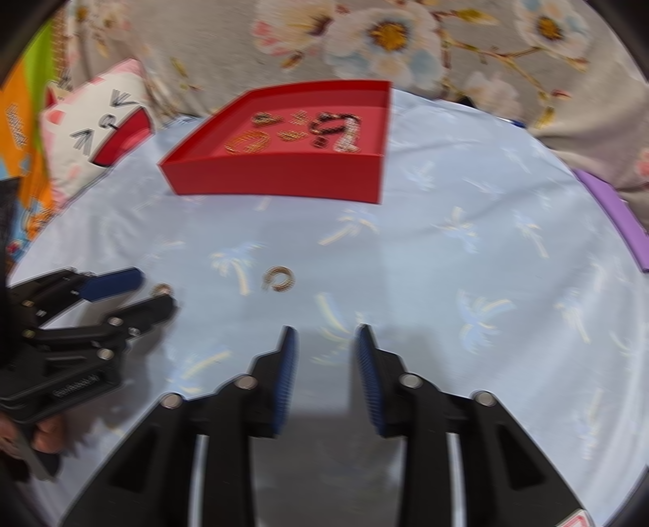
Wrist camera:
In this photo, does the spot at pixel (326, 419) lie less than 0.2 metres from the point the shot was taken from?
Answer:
Yes
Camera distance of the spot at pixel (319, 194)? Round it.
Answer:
0.21 metres
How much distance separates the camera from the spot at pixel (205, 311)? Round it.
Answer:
0.15 metres
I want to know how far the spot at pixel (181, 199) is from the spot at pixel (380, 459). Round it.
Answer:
0.30 metres
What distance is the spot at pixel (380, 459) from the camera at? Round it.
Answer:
0.09 metres
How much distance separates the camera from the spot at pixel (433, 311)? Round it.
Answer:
0.14 metres
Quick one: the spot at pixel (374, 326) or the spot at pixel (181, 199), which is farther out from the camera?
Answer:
The spot at pixel (181, 199)
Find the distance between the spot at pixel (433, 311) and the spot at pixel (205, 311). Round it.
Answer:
0.15 metres
